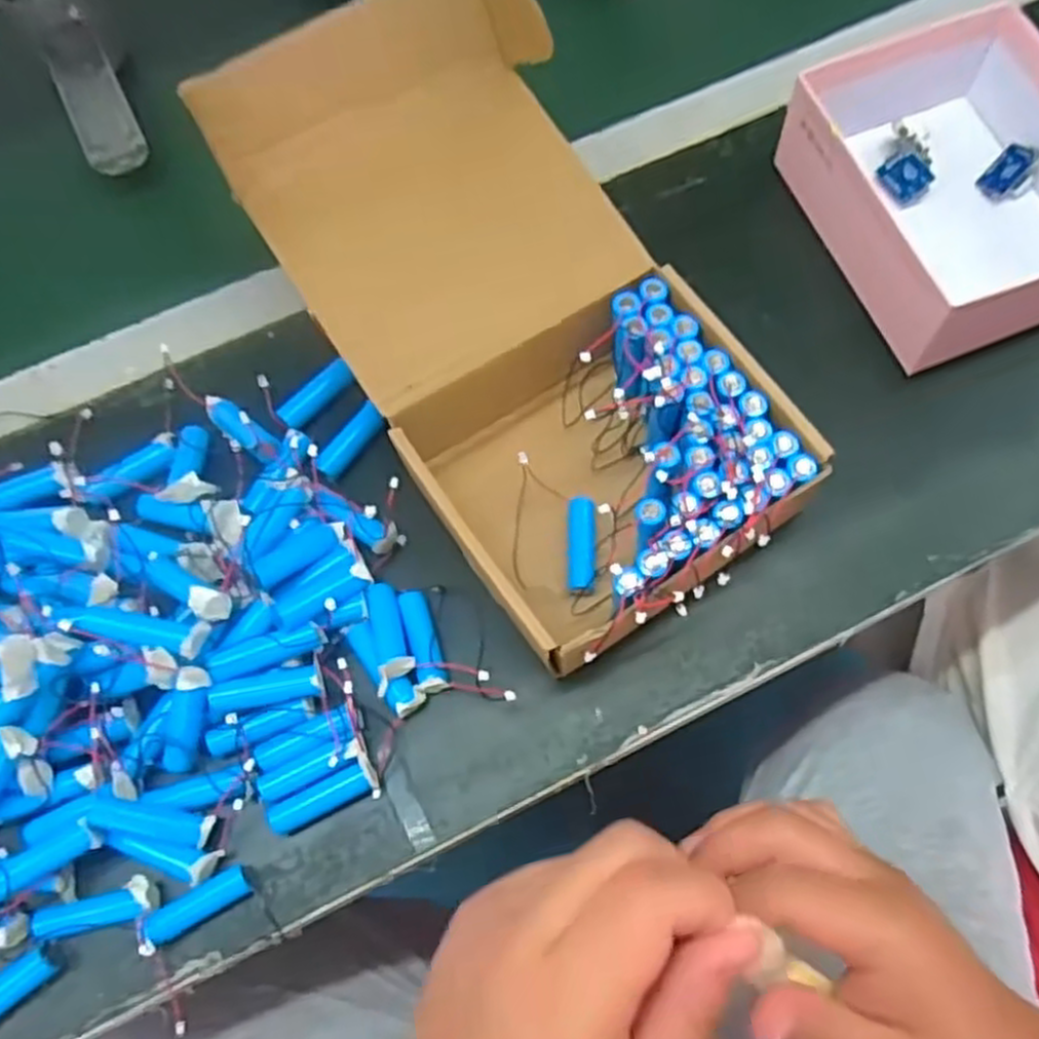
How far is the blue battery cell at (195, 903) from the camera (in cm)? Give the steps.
Endpoints: (140, 942), (246, 876)
Real size ≈ 5.6 cm
Size in pixels = sqrt((246 - 140)^2 + (942 - 876)^2) = 125 px
Focal length ≈ 820 px
Depth = focal length * real size / size in pixels = 820 * 5.6 / 125 = 36.7 cm
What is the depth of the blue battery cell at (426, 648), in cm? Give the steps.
Endpoints: (412, 590), (435, 693)
Real size ≈ 5.2 cm
Size in pixels = sqrt((435 - 412)^2 + (693 - 590)^2) = 106 px
Depth = focal length * real size / size in pixels = 820 * 5.2 / 106 = 40.2 cm
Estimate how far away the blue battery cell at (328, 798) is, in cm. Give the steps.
Endpoints: (268, 825), (371, 774)
Real size ≈ 5.4 cm
Size in pixels = sqrt((371 - 268)^2 + (825 - 774)^2) = 115 px
Depth = focal length * real size / size in pixels = 820 * 5.4 / 115 = 38.5 cm
